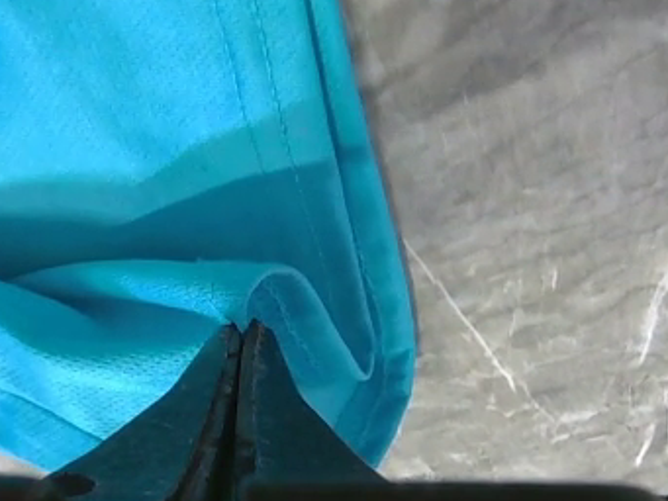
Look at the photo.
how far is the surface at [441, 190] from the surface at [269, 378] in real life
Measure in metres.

Around 0.076 metres.

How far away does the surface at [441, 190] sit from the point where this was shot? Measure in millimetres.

The depth is 174 millimetres.

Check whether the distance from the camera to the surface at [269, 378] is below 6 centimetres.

Nope

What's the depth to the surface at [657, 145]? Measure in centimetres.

About 16.4 centimetres.

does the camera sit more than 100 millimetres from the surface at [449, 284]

Yep

